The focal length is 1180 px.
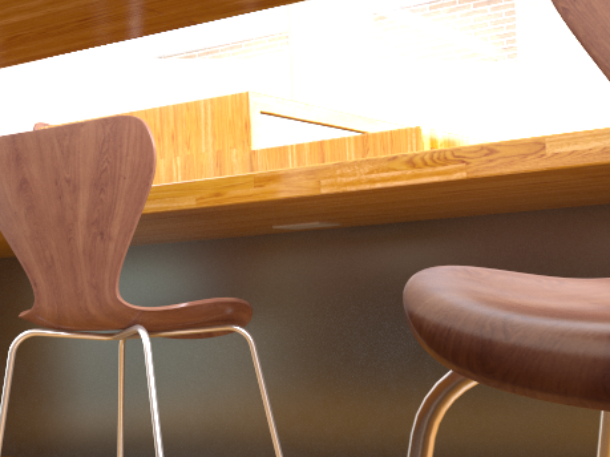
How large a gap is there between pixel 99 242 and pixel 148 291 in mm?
1111

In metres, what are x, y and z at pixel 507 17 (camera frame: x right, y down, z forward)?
(1.25, -1.30, 7.58)

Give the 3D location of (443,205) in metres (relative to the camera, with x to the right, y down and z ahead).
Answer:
(0.25, -0.04, 2.20)

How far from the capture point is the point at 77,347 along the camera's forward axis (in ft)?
10.1

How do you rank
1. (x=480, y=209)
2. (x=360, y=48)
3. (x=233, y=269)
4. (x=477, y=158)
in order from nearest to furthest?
(x=477, y=158), (x=480, y=209), (x=233, y=269), (x=360, y=48)

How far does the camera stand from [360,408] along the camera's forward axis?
2640mm

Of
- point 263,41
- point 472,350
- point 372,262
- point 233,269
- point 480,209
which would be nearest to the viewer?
point 472,350

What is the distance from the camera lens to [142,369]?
2968 millimetres

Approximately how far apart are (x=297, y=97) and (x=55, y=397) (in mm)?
3039

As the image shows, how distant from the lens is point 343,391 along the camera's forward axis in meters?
2.66

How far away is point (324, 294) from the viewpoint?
270 centimetres

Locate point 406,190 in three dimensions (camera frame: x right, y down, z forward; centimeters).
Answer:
(16, -6, 187)

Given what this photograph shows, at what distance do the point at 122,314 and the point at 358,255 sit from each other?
887 millimetres

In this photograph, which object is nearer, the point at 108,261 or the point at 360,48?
the point at 108,261

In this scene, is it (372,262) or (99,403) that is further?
(99,403)

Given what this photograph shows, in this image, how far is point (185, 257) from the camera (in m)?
2.91

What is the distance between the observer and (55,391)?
3125mm

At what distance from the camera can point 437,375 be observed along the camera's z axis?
100 inches

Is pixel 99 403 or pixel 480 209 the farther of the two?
pixel 99 403

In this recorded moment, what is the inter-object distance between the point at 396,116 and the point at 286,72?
91 centimetres

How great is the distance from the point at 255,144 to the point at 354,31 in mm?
2834

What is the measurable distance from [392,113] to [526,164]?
604 centimetres

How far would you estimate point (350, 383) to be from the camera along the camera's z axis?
105 inches
